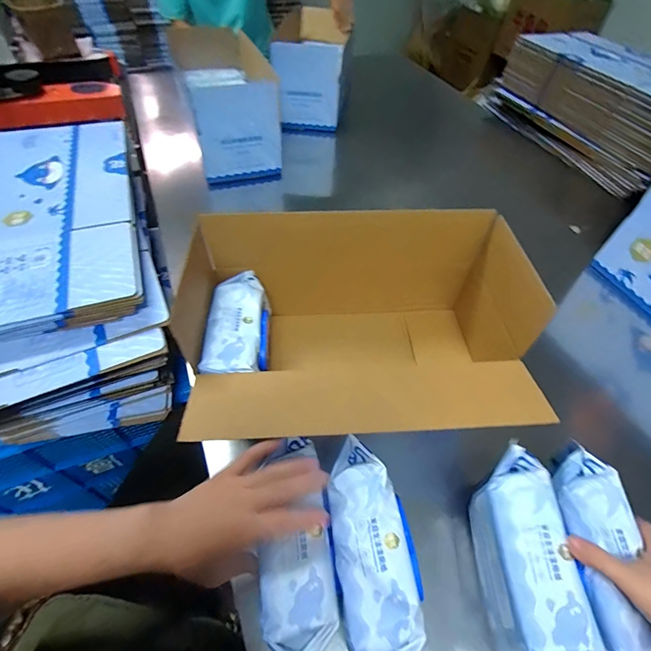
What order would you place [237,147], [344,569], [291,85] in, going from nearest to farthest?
[344,569]
[237,147]
[291,85]

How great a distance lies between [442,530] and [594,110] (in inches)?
50.01

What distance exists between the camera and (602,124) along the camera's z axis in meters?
1.083

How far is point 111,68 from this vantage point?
4.674 ft

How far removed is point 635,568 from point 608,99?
1.250 metres

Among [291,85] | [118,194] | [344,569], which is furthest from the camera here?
[291,85]

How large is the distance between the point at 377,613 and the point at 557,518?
0.201 metres

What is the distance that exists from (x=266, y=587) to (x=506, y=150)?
1.597 meters

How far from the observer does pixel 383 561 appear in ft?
1.142

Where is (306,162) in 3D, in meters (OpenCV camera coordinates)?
(-0.068, -0.573, 1.311)

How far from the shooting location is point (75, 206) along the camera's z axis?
68.9 centimetres

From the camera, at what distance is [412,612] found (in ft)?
1.054

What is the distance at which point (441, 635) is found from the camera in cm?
48.4

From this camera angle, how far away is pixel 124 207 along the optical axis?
2.316 feet

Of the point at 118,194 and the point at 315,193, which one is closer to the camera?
the point at 118,194

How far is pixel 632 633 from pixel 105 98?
1.701 m

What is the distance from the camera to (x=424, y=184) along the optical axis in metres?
1.523

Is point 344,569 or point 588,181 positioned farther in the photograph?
point 588,181

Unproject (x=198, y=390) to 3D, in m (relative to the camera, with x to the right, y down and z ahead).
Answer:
(-0.145, 0.075, 0.428)

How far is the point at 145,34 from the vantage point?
82.93 inches

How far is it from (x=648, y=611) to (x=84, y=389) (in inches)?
29.41

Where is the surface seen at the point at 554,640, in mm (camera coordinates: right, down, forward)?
(194, 266, 315)

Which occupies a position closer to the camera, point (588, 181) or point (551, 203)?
point (588, 181)
